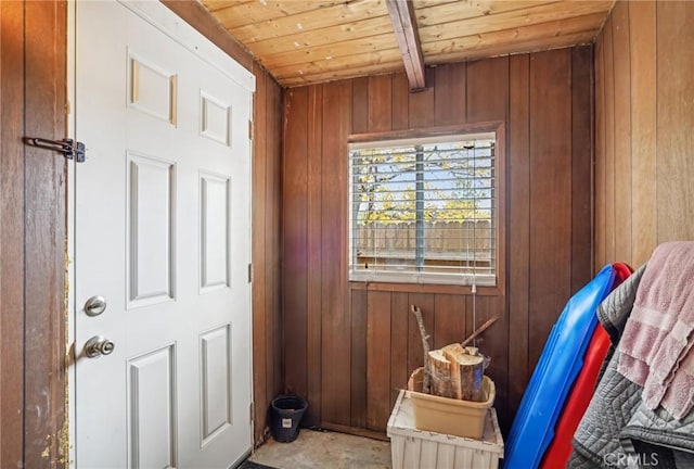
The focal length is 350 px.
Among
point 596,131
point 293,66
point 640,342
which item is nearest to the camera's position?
point 640,342

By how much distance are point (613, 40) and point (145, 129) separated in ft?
6.58

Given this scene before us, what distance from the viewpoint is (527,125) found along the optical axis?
191 cm

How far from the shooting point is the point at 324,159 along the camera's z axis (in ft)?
7.43

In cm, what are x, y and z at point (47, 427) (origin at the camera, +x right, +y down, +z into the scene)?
(-88, 56, 103)

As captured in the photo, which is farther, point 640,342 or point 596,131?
point 596,131

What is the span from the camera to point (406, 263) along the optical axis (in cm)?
215

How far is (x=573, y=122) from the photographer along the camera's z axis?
1849 millimetres

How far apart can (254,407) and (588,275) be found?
1983 mm

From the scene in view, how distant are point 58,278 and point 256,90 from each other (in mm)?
1435

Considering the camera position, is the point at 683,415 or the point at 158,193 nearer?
the point at 683,415

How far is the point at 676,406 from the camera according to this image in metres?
0.74

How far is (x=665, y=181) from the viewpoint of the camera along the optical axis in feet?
3.66

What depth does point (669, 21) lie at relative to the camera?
1084mm

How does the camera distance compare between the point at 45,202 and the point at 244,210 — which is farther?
the point at 244,210

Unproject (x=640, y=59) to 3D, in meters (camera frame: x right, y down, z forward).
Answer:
(1.07, -0.64, 1.28)

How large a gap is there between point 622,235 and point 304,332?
5.88 feet

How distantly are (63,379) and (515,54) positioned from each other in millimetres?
2454

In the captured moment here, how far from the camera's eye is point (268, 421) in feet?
7.17

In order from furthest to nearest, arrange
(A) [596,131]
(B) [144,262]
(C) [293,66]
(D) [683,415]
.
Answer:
1. (C) [293,66]
2. (A) [596,131]
3. (B) [144,262]
4. (D) [683,415]

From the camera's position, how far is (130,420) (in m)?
1.27

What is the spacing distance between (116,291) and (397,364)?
1.55m

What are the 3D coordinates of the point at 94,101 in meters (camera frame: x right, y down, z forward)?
(-0.82, -0.43, 1.14)
